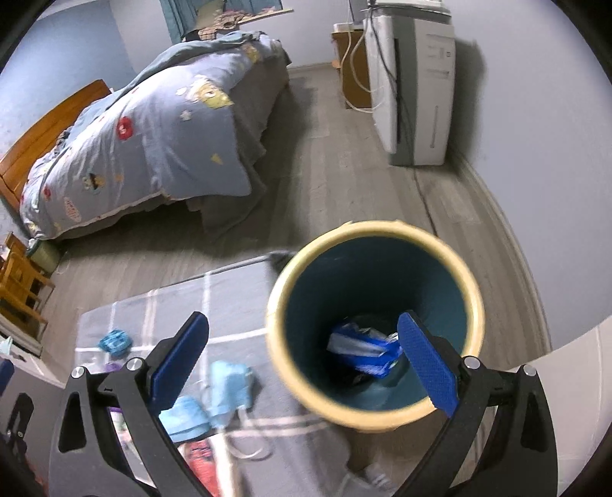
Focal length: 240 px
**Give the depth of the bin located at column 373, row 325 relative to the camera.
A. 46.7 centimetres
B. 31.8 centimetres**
A.

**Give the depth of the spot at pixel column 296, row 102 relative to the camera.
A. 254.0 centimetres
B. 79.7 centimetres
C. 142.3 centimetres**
C.

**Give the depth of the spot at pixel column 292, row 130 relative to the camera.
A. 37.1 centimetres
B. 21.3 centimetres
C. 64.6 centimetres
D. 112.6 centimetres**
D.

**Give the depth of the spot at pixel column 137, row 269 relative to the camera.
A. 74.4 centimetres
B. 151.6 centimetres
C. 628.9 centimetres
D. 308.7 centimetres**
A.

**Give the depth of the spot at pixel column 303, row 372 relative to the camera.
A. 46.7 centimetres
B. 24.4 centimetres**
B.

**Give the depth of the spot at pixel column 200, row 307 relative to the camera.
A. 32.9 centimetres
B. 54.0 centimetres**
A.

